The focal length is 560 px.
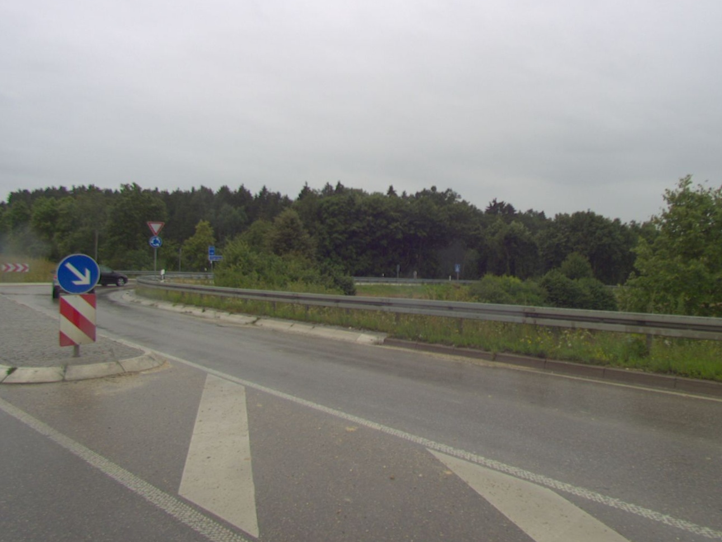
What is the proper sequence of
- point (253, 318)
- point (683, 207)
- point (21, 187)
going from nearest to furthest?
point (21, 187) → point (683, 207) → point (253, 318)

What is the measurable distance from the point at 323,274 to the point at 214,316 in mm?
25063

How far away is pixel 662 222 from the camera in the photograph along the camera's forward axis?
40.9ft

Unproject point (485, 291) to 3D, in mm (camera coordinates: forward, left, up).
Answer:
(59309, -13404, -2182)

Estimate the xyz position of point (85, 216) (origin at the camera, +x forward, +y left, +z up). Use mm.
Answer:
(79942, 37762, 7305)

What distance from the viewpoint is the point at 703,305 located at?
1171cm

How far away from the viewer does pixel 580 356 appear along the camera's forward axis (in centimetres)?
846

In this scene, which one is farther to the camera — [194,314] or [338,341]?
[194,314]

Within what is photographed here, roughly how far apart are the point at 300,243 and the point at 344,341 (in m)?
32.9

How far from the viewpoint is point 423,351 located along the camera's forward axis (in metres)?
10.8

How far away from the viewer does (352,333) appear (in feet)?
43.8

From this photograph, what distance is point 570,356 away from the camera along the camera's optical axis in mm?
8601

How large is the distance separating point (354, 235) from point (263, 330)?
6349 cm

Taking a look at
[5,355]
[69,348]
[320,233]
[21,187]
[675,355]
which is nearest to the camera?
[675,355]

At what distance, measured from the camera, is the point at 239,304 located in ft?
63.6

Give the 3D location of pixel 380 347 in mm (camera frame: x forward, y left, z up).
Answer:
(11781, -414, -1567)

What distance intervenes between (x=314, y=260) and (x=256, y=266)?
13173 millimetres

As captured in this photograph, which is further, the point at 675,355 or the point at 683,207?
the point at 683,207

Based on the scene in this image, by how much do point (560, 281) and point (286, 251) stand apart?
3508 centimetres

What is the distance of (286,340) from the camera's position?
13.0 m

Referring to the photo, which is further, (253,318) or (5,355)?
(253,318)

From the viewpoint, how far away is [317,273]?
38.3 meters

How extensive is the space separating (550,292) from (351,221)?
98.4ft
